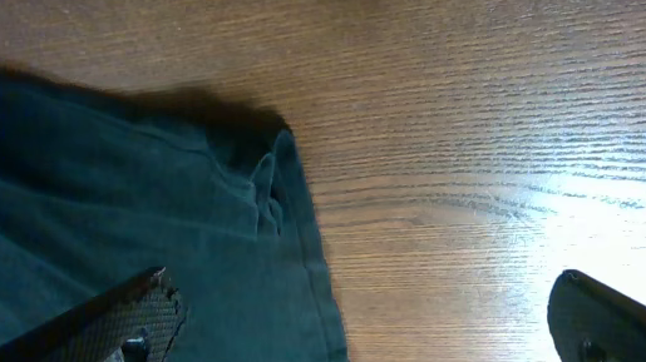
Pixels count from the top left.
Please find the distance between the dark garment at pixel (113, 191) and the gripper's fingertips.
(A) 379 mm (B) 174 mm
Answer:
(B) 174 mm
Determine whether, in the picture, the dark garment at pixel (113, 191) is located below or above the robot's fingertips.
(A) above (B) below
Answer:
(A) above
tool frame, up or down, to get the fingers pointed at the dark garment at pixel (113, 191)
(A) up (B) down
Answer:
(B) down
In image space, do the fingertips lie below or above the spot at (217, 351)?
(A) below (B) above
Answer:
(B) above
